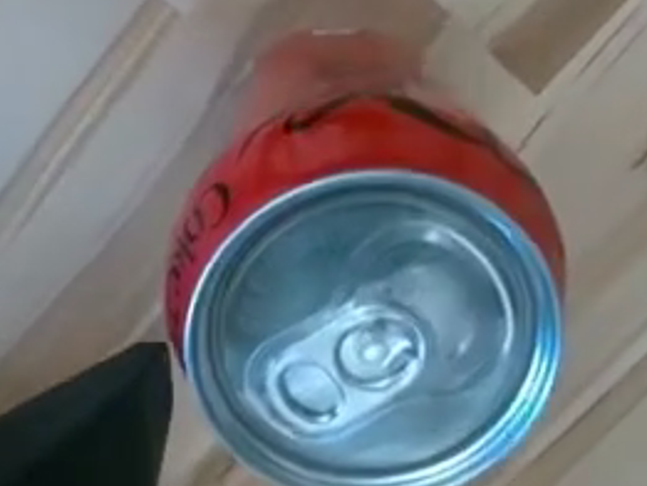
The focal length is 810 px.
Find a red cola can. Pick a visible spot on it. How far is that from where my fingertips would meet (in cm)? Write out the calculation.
Where the fingertips would meet: at (431, 382), depth ≈ 11.0 cm
Red cola can: at (365, 281), depth ≈ 11.3 cm
Ahead = object depth - fingertip depth = 11.3 - 11.0 = 0.3 cm
Right of the fingertips ≈ -0.9 cm
Down from the fingertips ≈ -1.4 cm
Straight-line distance = sqrt(ahead^2 + right^2 + down^2) = sqrt(0.3^2 + (-0.9)^2 + (-1.4)^2) = 1.7 cm
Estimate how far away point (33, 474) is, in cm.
7.1
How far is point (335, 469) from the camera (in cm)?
12.2
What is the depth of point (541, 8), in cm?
22.2
